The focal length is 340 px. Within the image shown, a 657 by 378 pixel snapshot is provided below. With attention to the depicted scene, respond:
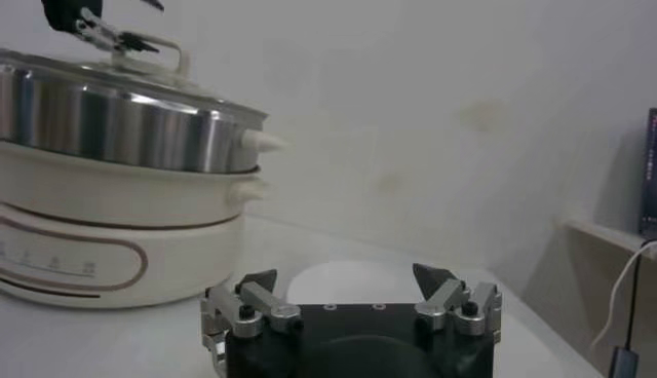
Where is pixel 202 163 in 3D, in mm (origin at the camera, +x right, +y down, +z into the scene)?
(-128, -31, 336)

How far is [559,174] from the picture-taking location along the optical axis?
71.5 cm

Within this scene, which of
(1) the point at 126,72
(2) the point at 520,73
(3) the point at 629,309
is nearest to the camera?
(1) the point at 126,72

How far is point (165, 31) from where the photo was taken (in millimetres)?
713

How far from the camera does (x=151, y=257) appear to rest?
0.327m

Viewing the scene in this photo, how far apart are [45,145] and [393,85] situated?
1.927 feet

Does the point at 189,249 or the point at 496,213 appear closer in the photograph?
the point at 189,249

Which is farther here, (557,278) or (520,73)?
(557,278)

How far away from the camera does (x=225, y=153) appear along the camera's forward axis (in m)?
0.359

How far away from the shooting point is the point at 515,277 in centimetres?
75.5

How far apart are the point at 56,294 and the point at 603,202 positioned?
0.938 m

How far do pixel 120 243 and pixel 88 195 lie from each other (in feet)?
0.165

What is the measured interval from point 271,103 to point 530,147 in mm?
555

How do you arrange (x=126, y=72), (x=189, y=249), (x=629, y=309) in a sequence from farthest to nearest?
(x=629, y=309) → (x=189, y=249) → (x=126, y=72)

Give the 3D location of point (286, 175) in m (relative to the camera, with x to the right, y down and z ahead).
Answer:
(-0.096, -0.044, 0.736)

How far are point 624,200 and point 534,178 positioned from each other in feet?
0.665

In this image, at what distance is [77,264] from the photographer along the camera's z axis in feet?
0.986

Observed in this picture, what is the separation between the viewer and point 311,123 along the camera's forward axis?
72.1 centimetres

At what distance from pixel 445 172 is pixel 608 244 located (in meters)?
0.382

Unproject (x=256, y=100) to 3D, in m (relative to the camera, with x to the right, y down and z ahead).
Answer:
(-0.160, -0.203, 0.723)

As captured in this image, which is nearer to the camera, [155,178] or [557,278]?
[155,178]

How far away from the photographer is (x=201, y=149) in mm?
333

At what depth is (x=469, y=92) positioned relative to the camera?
0.694m
